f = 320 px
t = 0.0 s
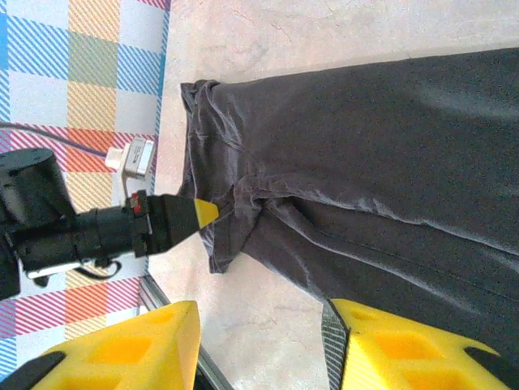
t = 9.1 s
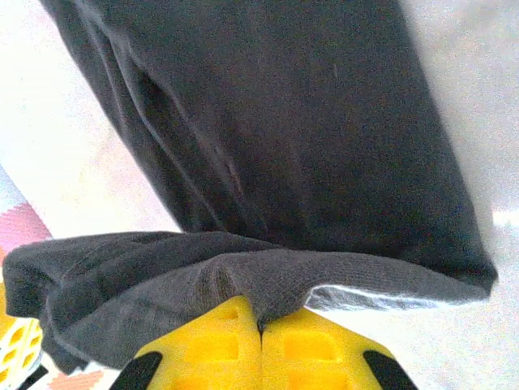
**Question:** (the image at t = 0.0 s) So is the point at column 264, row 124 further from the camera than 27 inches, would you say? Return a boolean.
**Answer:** False

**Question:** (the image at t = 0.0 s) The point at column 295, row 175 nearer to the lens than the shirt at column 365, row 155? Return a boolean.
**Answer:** False

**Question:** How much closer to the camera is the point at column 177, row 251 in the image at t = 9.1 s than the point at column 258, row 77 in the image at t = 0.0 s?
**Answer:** 8.5 inches.

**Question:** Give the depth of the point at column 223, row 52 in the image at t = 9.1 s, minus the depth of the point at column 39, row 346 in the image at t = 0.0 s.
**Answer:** -19.9 inches.

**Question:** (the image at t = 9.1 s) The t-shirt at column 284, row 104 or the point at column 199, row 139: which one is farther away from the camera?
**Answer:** The point at column 199, row 139.

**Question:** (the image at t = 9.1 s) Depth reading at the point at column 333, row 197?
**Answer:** Roughly 7.1 inches.

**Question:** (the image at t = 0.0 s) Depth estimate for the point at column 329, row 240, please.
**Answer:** Roughly 11.8 inches.

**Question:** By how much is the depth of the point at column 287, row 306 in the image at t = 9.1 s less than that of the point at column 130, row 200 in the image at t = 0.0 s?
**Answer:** 9.4 inches.

